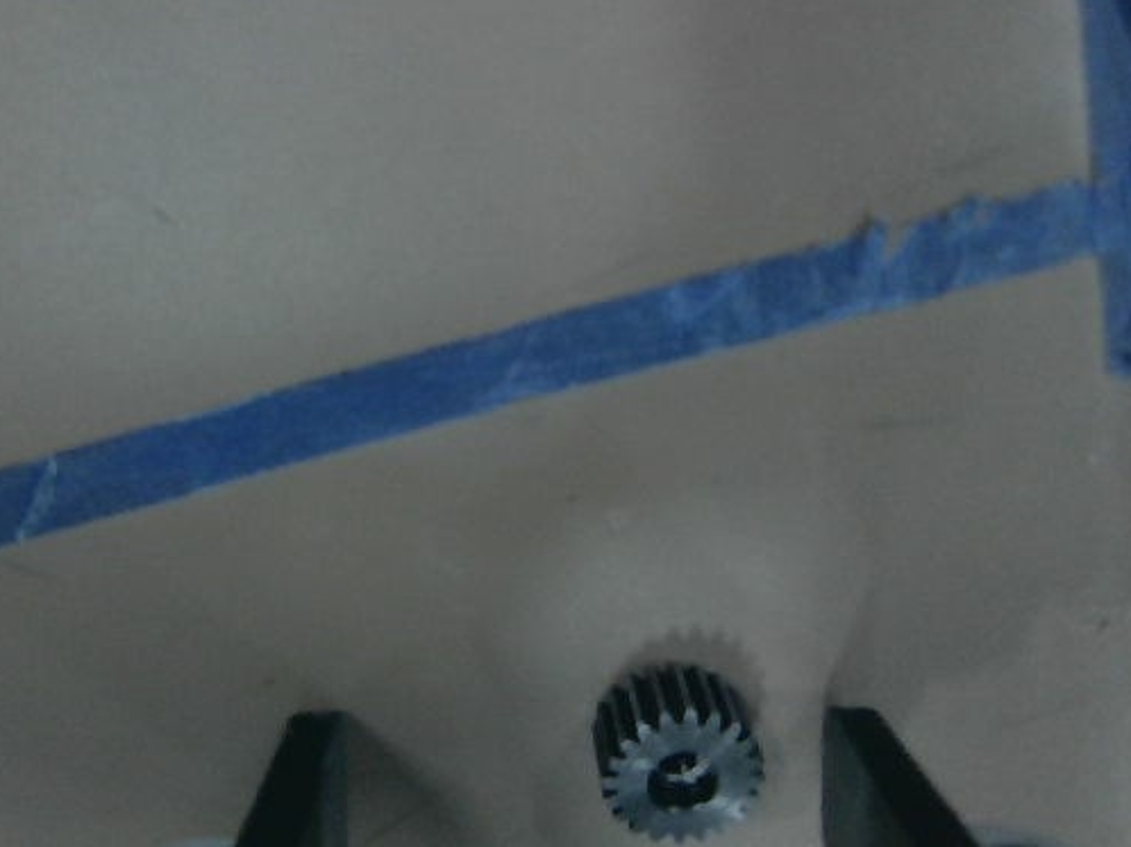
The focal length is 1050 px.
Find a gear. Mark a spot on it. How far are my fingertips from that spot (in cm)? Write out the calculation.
Where the fingertips would meet: pixel (580, 756), depth ~ 16.0 cm
Gear: pixel (682, 770), depth ~ 14.4 cm
Forward = object depth - fingertip depth = 14.4 - 16.0 = -1.6 cm
Right of the fingertips ~ 1.3 cm
Down from the fingertips ~ -0.4 cm
Distance = sqrt(forward**2 + right**2 + down**2) = sqrt((-1.6)**2 + 1.3**2 + (-0.4)**2) = 2.1 cm
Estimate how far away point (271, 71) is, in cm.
11.9
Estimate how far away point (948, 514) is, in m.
0.140
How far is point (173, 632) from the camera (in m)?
0.142
